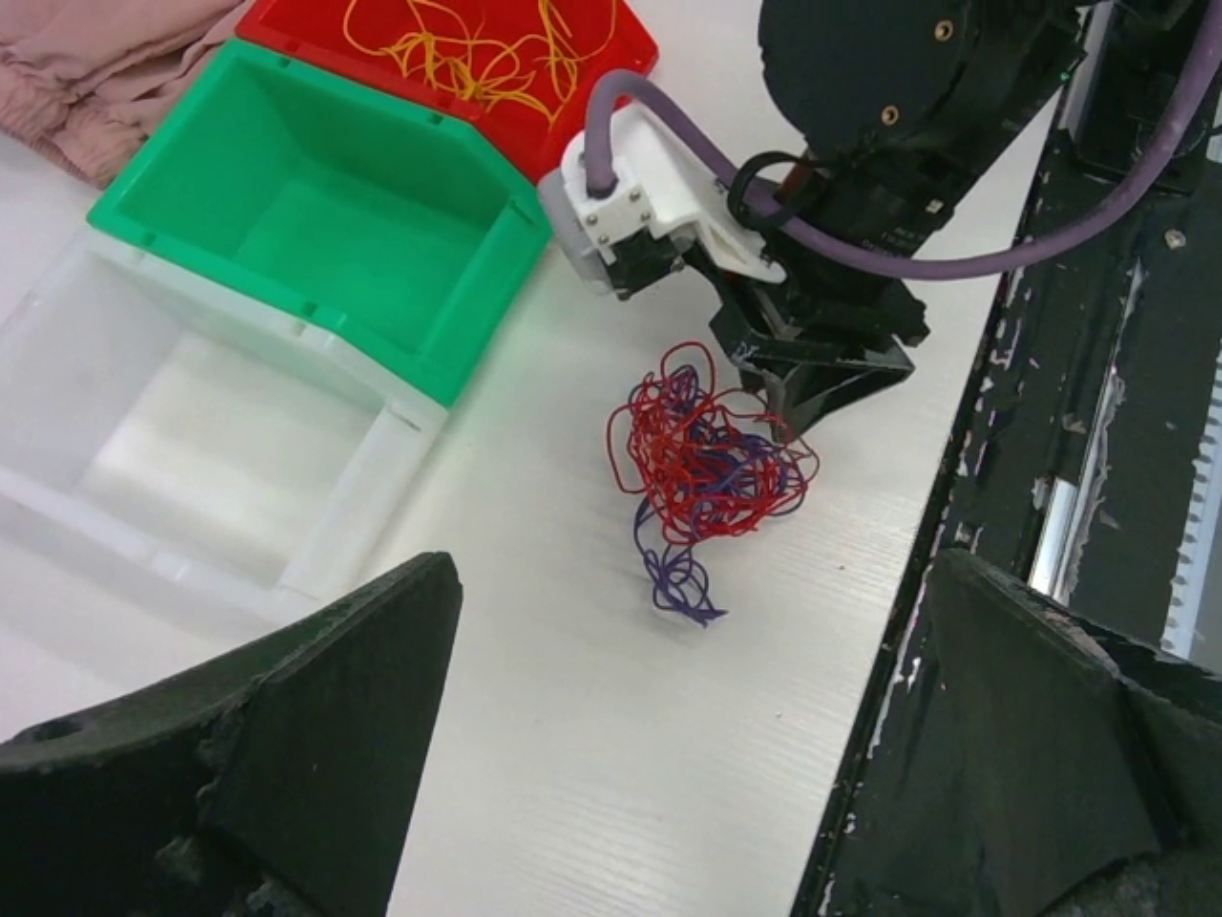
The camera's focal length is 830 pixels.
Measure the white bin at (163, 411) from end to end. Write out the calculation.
Real size ≈ 18.6 cm
Endpoints: (0, 331), (386, 524)
Apparent size = √((386 - 0)² + (524 - 331)²) = 432 px
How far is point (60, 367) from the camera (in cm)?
38.3
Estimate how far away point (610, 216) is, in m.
0.247
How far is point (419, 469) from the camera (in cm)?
42.0
